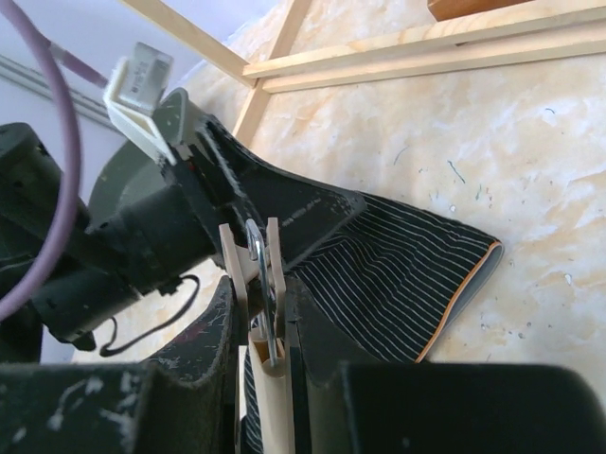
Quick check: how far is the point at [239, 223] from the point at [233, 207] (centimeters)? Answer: 1.1 cm.
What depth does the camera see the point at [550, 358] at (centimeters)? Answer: 21.9 cm.
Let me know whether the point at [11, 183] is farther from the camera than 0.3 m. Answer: No.
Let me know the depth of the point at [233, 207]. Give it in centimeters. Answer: 24.2 cm.
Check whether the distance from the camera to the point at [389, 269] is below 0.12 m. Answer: No.
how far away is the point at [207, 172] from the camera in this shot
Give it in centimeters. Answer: 24.4 cm.
